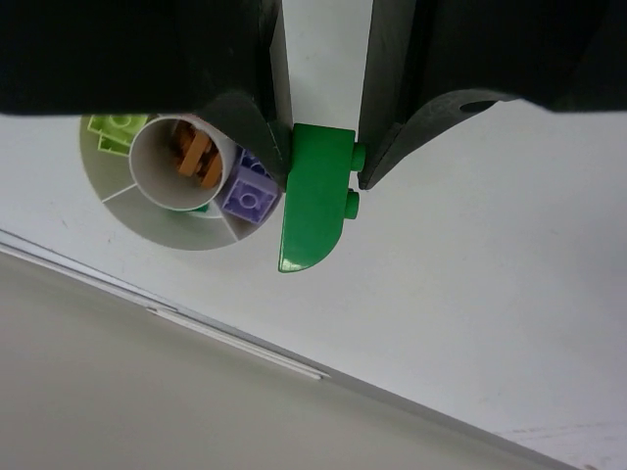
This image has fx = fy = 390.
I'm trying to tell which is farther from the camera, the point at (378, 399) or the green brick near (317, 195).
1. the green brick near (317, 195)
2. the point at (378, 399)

2. the point at (378, 399)

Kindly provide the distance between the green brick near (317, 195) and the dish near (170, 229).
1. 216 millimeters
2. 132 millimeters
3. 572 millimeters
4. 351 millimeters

1. 216 millimeters

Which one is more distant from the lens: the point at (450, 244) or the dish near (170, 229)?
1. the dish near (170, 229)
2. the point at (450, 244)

2. the point at (450, 244)

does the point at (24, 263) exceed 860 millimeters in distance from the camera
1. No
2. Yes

1. No

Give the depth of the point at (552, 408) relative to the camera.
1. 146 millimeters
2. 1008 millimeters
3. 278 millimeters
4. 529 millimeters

4. 529 millimeters

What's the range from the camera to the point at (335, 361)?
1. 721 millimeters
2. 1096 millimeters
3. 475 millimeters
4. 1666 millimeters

3. 475 millimeters

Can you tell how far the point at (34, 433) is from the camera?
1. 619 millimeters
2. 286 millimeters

2. 286 millimeters

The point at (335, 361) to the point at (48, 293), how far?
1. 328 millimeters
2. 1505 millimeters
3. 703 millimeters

1. 328 millimeters

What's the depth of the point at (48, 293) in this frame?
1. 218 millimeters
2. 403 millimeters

2. 403 millimeters

